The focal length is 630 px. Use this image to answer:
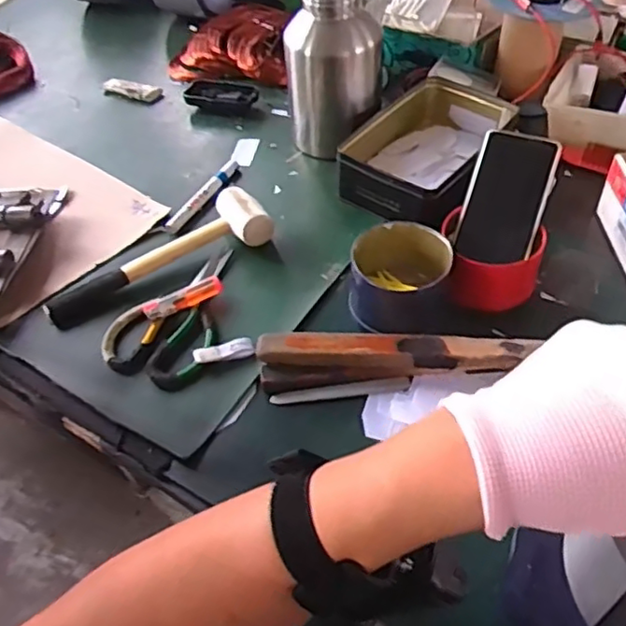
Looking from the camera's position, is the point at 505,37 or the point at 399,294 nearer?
the point at 399,294

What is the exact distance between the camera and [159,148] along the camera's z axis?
1057 mm

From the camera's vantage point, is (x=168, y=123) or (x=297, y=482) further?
(x=168, y=123)

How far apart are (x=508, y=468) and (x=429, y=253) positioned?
16.28 inches

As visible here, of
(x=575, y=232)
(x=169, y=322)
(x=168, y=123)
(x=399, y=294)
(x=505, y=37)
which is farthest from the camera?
(x=168, y=123)

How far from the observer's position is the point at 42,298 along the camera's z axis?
69.7 cm

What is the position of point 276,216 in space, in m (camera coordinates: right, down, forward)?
(-0.045, -0.119, 0.768)

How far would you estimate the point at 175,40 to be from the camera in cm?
110.3

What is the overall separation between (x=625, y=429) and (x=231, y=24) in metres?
0.971

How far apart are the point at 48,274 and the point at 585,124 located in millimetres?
685

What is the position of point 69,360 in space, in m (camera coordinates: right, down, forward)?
(-0.252, 0.049, 0.655)

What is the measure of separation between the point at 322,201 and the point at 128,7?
2.834ft

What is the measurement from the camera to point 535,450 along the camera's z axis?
247 millimetres

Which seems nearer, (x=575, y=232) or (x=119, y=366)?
(x=119, y=366)

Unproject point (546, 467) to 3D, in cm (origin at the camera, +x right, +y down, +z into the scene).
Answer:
(9.2, 6.1, 24.7)

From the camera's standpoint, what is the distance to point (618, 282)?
682 mm

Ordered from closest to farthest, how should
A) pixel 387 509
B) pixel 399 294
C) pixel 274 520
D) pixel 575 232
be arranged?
pixel 387 509 < pixel 274 520 < pixel 399 294 < pixel 575 232

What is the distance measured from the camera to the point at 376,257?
0.655 meters

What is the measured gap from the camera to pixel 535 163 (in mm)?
634

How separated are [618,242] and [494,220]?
0.491 ft

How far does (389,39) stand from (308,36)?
0.814ft

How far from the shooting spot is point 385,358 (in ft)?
1.909

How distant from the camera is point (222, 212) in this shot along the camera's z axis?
2.424 ft
